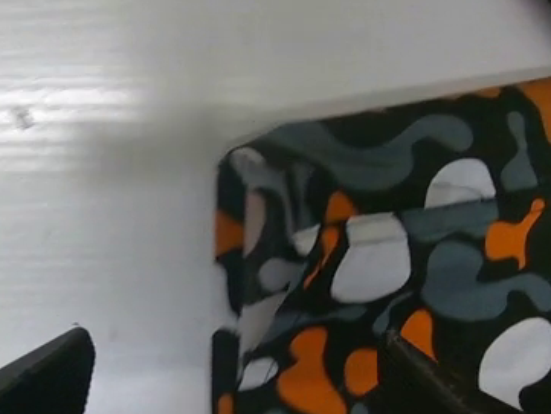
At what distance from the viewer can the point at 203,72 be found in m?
0.207

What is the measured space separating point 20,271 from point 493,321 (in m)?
0.181

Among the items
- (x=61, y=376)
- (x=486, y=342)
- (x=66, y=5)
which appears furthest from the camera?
(x=486, y=342)

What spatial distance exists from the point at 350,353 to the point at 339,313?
2.7cm

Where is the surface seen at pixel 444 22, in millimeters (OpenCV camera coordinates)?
(58, -63, 217)

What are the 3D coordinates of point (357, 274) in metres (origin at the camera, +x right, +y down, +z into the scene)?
(0.027, 0.023, 0.200)

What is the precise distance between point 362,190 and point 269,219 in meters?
0.032

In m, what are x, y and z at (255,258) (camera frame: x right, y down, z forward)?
(-0.007, 0.018, 0.209)

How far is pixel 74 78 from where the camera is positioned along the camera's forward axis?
20.0 cm

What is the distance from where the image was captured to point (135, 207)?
0.211 m

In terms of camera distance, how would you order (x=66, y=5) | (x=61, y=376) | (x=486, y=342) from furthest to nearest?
(x=486, y=342), (x=66, y=5), (x=61, y=376)

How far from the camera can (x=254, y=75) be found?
21.0 centimetres

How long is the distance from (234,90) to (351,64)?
0.042 m

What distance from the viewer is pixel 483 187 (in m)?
0.213

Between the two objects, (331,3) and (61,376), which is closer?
(61,376)

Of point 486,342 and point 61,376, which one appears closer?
point 61,376

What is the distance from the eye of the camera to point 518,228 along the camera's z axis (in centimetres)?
21.9

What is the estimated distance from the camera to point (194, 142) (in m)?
0.210

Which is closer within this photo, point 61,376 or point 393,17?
point 61,376

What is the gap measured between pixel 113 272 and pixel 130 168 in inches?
1.49

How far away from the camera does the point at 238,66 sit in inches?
8.19

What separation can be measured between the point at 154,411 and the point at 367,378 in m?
0.085

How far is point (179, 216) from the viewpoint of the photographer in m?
0.214
